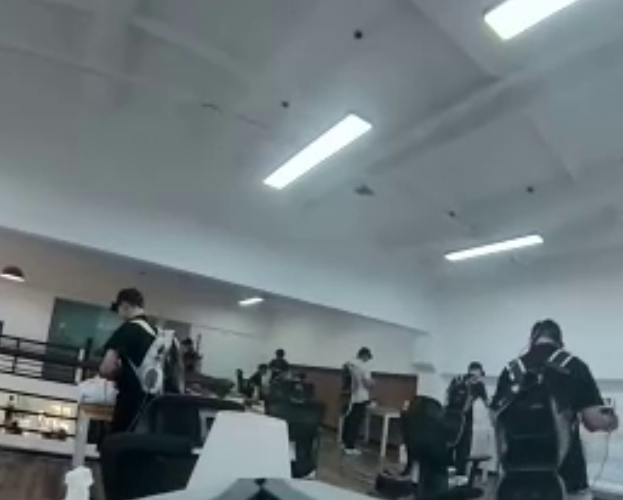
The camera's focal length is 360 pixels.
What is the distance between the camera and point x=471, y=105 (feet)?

10.0 feet.

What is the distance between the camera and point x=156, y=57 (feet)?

9.8 feet.

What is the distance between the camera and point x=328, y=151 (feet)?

8.9 feet.

